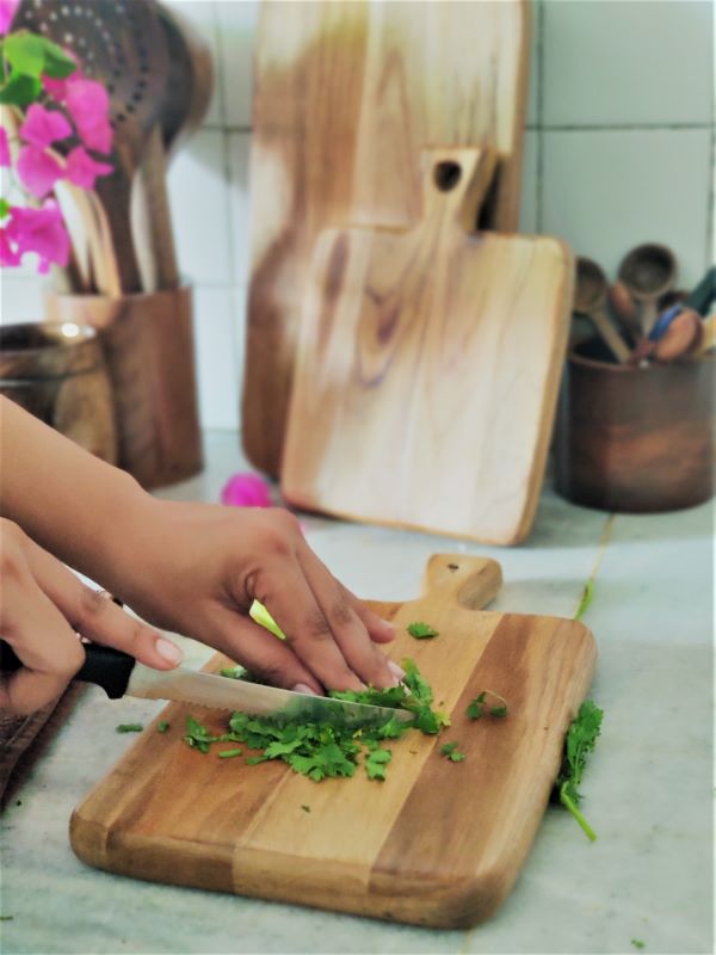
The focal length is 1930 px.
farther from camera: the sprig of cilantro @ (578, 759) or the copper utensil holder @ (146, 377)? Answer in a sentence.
Of the sprig of cilantro @ (578, 759) and the copper utensil holder @ (146, 377), the camera is farther from the copper utensil holder.
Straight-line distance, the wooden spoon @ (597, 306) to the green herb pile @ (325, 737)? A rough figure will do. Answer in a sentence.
Going straight from the wooden spoon @ (597, 306) to the green herb pile @ (325, 737) covers 2 feet.
